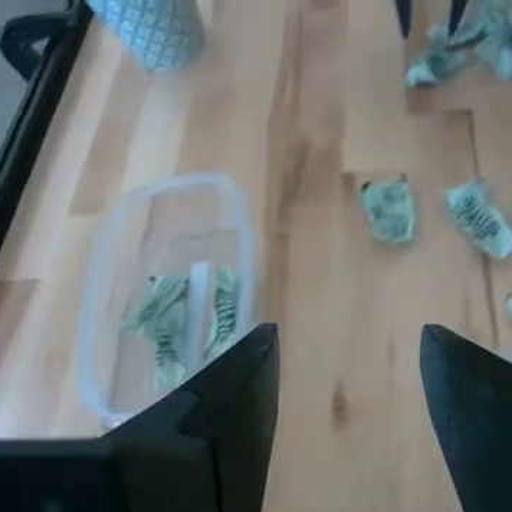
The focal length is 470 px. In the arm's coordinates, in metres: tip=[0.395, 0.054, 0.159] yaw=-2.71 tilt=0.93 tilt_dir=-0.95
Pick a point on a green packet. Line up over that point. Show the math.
Green packet: at (475, 215)
Going straight down, the gripper lands at: (401, 453)
Gap right in the image: about 0.057 m
Gap up in the image: about 0.126 m
Image right, in the arm's axes = (cos(yaw), sin(yaw)) = (cos(-2.71), sin(-2.71)) = (-0.908, -0.418)
Image up, in the arm's axes = (-sin(yaw), cos(yaw)) = (0.418, -0.908)
Move = gap right * image right + gap up * image up = 0.057 * (-0.908, -0.418) + 0.126 * (0.418, -0.908) = (0.001, -0.138) m
New position = tip + move = (0.395, 0.054) + (0.001, -0.138) = (0.396, -0.084) m
Distance to move = sqrt(0.001^2 + (-0.138)^2) = 0.138 m
Lined up before moving (within 0.02 m)? 0.138 >= 0.02, so no
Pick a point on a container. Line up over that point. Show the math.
Container: at (176, 230)
Going straight down, the gripper lands at: (401, 453)
Gap right in the image: about -0.141 m
Gap up in the image: about 0.151 m
Image right, in the arm's axes = (cos(yaw), sin(yaw)) = (cos(-2.71), sin(-2.71)) = (-0.908, -0.418)
Image up, in the arm's axes = (-sin(yaw), cos(yaw)) = (0.418, -0.908)
Move = gap right * image right + gap up * image up = -0.141 * (-0.908, -0.418) + 0.151 * (0.418, -0.908) = (0.191, -0.078) m
New position = tip + move = (0.395, 0.054) + (0.191, -0.078) = (0.586, -0.024) m
Distance to move = sqrt(0.191^2 + (-0.078)^2) = 0.206 m
Lined up before moving (within 0.02 m)? 0.206 >= 0.02, so no
